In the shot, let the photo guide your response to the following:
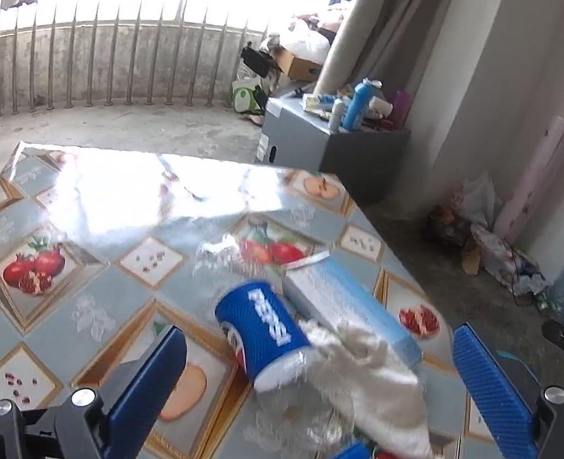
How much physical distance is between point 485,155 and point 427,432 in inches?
64.76

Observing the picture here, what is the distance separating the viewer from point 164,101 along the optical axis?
216.8 centimetres

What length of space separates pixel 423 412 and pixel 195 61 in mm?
2368

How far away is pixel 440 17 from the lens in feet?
3.988

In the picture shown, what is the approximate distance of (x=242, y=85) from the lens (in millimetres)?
2164

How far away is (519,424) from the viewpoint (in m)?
0.057

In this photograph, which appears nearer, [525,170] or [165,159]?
[165,159]

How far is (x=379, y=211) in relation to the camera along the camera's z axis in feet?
5.029

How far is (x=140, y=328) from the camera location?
293 millimetres

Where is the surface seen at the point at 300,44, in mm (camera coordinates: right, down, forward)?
(69, -913, 1481)

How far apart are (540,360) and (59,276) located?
1.444 meters

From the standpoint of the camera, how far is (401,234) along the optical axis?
141.3cm

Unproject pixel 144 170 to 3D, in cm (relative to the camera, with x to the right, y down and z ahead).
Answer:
(-22.4, -9.5, 51.0)

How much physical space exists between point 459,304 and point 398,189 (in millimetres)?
690

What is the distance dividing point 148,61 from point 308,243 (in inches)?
83.44

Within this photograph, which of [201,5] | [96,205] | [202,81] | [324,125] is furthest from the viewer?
[202,81]

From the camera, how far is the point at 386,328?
315mm

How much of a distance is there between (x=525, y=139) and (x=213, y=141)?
5.654 feet

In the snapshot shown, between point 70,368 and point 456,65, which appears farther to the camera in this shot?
point 456,65

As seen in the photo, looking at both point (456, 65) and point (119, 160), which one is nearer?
point (119, 160)

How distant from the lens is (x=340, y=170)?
1.226m

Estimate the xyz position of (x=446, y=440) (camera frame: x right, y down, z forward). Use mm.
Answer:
(152, 203, 246)

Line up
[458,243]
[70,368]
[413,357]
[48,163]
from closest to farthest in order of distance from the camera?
[70,368]
[413,357]
[48,163]
[458,243]
